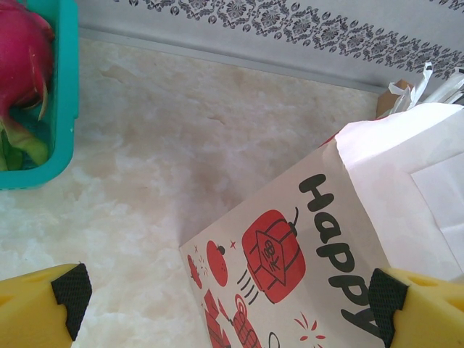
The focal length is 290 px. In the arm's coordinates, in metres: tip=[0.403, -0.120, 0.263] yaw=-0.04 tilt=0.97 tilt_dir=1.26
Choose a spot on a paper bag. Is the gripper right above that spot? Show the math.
Paper bag: at (279, 271)
Going straight down, the gripper lands at: (142, 306)
Offset right in the image ≈ 0.051 m
Offset up in the image ≈ 0.012 m
Image right, in the arm's axes = (cos(yaw), sin(yaw)) = (cos(-0.04), sin(-0.04)) = (0.999, -0.040)
Image up, in the arm's axes = (-sin(yaw), cos(yaw)) = (0.040, 0.999)
Move = offset right × image right + offset up × image up = 0.051 × (0.999, -0.040) + 0.012 × (0.040, 0.999) = (0.051, 0.010) m
New position = tip + move = (0.403, -0.120) + (0.051, 0.010) = (0.454, -0.110) m
Distance to move = √(0.051² + 0.010²) = 0.052 m
Lined up (within 0.02 m)? 0.052 ≥ 0.02, so no
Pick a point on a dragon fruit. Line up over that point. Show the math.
Dragon fruit: at (26, 34)
Going straight down, the gripper lands at: (142, 306)
Offset right in the image ≈ -0.156 m
Offset up in the image ≈ 0.236 m
Image right, in the arm's axes = (cos(yaw), sin(yaw)) = (cos(-0.04), sin(-0.04)) = (0.999, -0.040)
Image up, in the arm's axes = (-sin(yaw), cos(yaw)) = (0.040, 0.999)
Move = offset right × image right + offset up × image up = -0.156 × (0.999, -0.040) + 0.236 × (0.040, 0.999) = (-0.146, 0.242) m
New position = tip + move = (0.403, -0.120) + (-0.146, 0.242) = (0.257, 0.122) m
Distance to move = √((-0.146)² + 0.242²) = 0.283 m
Lined up already (within 0.02 m)? 0.283 ≥ 0.02, so no
